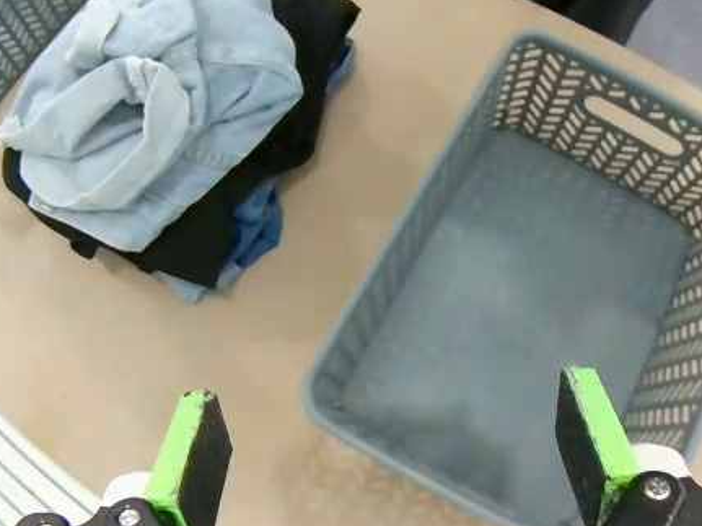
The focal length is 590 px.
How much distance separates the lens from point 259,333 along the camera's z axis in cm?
45.4

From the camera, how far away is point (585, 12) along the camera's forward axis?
2.227ft

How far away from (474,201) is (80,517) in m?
0.41

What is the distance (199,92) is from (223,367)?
207 mm

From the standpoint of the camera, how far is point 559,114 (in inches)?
17.32

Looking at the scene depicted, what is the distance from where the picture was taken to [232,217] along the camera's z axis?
421 mm

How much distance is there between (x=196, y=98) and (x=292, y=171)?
146 mm

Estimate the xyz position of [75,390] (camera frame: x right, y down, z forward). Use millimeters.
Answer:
(-228, 104, 446)

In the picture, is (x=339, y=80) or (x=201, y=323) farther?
(x=339, y=80)

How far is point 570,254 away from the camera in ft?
1.50

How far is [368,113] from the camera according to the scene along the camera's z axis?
507 millimetres

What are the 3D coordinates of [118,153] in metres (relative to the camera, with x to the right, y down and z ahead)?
(-0.162, -0.073, 0.385)

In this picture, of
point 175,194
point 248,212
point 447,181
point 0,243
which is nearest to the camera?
point 175,194

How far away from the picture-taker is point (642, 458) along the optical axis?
0.10 metres

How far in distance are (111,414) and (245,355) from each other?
122 mm

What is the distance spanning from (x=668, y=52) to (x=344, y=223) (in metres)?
1.58

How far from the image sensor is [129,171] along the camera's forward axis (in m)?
0.35

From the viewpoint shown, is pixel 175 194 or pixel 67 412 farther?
pixel 67 412

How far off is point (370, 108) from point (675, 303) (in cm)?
30.8

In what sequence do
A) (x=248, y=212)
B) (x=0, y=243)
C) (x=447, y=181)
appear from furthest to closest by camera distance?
(x=0, y=243)
(x=248, y=212)
(x=447, y=181)

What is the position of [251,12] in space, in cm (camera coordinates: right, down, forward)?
(-7.4, -17.7, 39.3)

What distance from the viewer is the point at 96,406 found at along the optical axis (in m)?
0.44

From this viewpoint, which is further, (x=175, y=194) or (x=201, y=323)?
(x=201, y=323)
